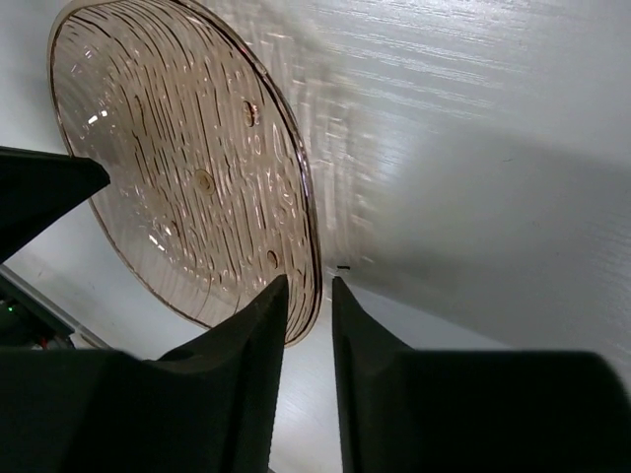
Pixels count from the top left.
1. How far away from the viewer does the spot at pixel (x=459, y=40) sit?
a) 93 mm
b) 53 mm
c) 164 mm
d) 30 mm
a
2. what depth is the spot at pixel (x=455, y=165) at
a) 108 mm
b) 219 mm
a
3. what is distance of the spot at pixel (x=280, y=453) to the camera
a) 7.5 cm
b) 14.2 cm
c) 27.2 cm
c
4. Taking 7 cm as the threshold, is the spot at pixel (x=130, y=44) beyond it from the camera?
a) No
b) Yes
b
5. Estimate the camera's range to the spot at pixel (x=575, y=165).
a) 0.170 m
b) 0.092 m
b
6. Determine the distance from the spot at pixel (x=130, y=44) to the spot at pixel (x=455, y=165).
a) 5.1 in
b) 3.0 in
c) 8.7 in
a
